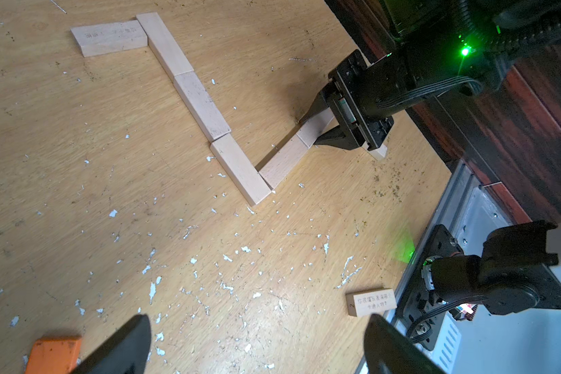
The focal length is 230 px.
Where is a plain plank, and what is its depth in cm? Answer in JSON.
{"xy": [248, 180], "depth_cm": 28.5}
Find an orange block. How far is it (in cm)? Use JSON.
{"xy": [55, 353], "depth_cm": 17.5}
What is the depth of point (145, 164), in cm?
25.4
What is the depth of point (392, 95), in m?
0.230
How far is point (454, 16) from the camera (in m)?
0.177
